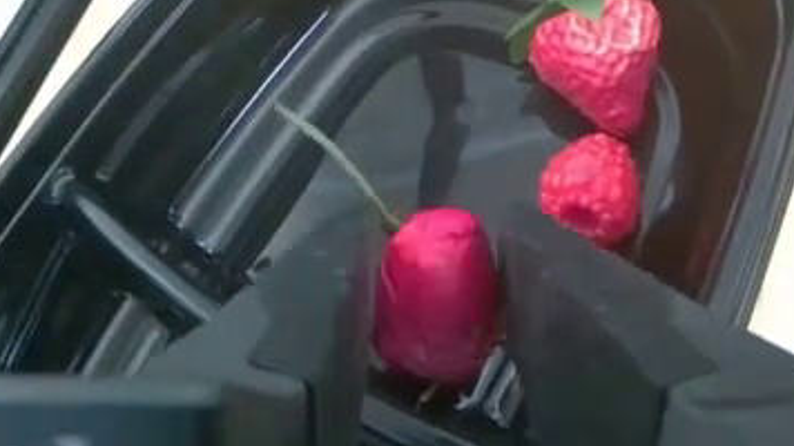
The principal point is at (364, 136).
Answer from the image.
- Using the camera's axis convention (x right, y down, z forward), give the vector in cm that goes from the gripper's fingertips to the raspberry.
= (4.3, -0.7, 6.0)
